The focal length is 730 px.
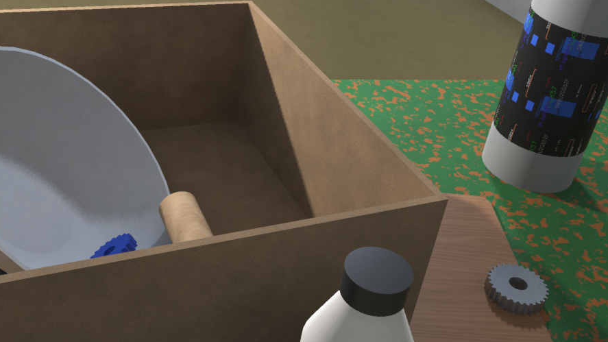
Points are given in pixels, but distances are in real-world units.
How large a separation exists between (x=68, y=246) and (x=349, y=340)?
0.260 metres

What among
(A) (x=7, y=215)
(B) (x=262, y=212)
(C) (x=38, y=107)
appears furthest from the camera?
(B) (x=262, y=212)

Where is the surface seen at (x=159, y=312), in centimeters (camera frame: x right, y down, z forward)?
(-7.3, 7.2, 37.2)

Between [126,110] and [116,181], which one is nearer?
[116,181]

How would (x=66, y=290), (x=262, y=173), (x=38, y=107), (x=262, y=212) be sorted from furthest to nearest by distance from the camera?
1. (x=262, y=173)
2. (x=262, y=212)
3. (x=38, y=107)
4. (x=66, y=290)

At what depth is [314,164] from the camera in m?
0.561

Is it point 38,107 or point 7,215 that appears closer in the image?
point 7,215

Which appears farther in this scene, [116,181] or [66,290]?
[116,181]

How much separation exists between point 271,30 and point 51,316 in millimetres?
326

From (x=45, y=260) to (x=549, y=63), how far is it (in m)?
0.425

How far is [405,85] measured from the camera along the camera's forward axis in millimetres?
825

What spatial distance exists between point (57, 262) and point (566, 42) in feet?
1.403

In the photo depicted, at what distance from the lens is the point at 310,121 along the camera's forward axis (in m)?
0.556

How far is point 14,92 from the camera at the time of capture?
1.660 feet

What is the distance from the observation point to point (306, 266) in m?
0.401

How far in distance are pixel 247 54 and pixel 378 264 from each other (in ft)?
1.219

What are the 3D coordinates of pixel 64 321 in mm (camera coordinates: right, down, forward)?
(-113, 71, 347)

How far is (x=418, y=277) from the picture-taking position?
0.454m

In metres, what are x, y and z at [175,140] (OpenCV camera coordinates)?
(-0.115, -0.027, 0.652)

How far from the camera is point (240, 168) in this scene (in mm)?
630

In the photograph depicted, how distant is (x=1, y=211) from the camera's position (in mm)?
469

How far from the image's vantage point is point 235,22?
63.8cm

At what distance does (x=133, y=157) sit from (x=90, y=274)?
0.227 meters
